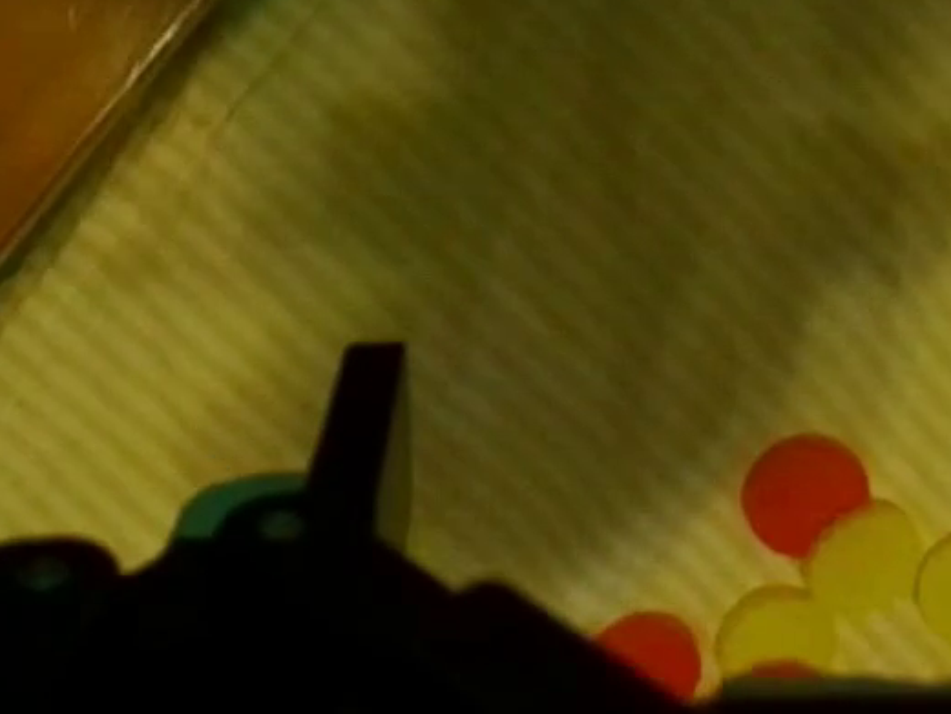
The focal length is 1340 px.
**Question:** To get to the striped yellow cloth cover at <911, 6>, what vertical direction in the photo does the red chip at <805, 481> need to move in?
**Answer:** Up.

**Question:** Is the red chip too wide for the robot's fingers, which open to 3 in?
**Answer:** No.

